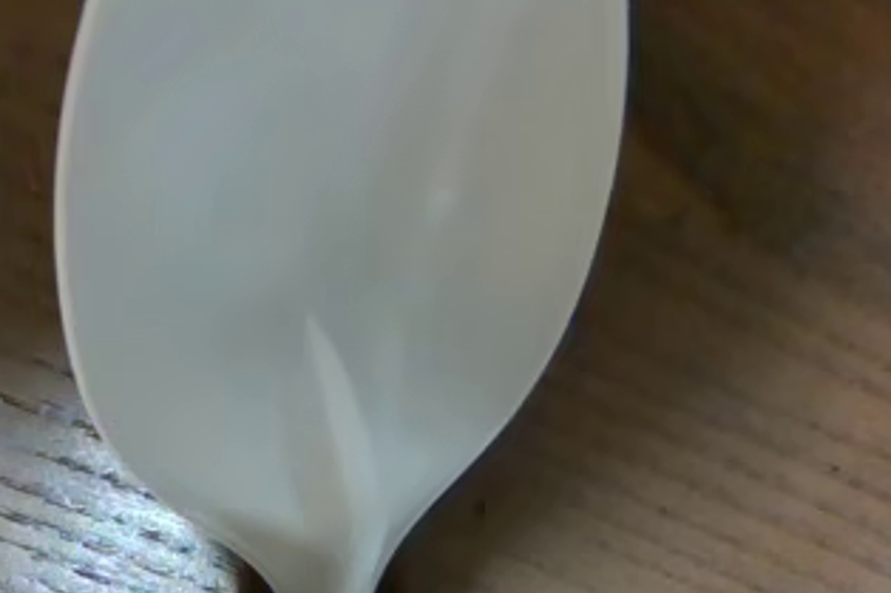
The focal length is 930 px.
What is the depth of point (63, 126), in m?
0.067
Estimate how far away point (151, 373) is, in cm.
7.6
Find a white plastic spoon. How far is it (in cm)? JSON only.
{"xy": [339, 143], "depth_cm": 6.8}
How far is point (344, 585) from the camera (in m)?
0.088
